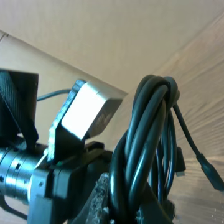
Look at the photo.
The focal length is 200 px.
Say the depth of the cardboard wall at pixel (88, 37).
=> ~75.4 cm
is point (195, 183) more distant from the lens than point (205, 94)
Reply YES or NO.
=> NO
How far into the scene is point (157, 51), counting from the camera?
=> ~68.6 cm
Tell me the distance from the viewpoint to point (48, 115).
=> ~95.7 cm
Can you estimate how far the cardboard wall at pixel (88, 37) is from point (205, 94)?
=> ~50.0 cm
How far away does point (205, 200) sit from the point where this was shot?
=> ~31.5 cm
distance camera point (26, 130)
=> ~20.0 cm
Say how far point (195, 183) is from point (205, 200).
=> ~4.0 cm
